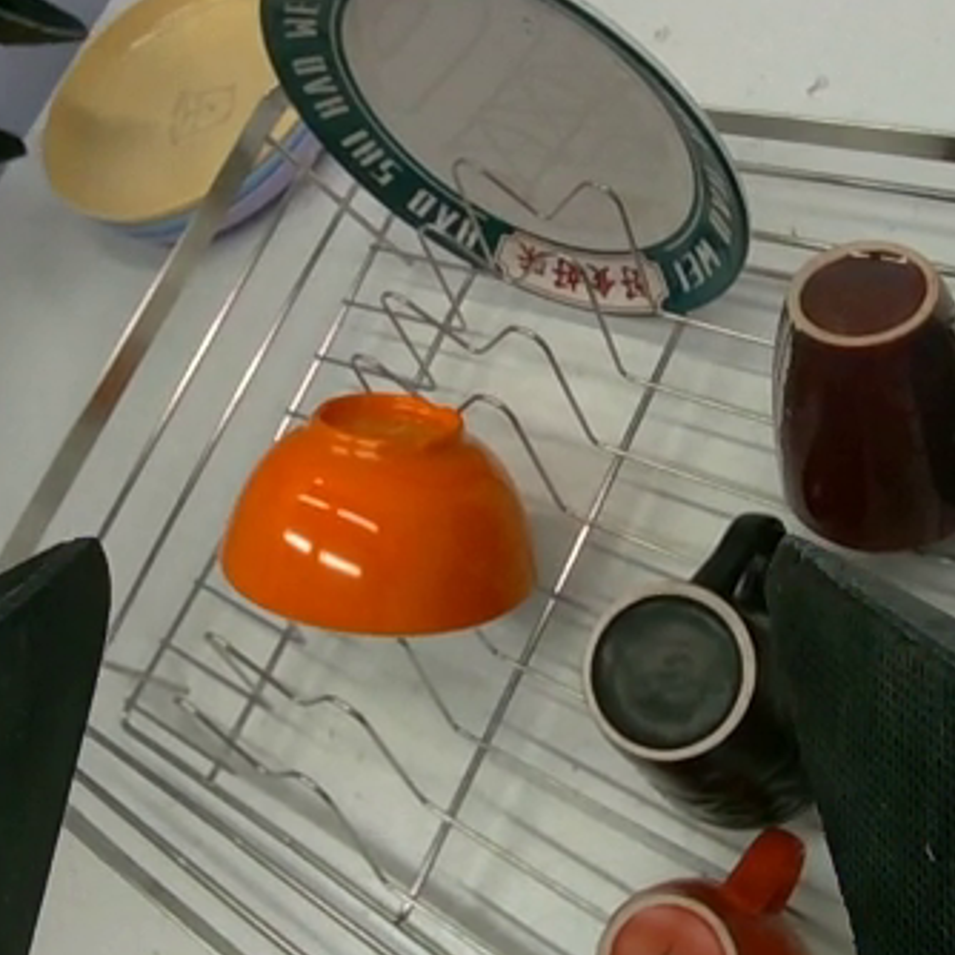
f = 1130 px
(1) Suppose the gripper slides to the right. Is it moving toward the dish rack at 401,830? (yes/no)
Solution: no
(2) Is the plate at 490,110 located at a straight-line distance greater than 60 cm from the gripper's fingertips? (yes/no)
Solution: no
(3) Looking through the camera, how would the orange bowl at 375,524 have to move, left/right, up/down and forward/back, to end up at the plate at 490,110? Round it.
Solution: right 4 cm, up 15 cm and forward 4 cm
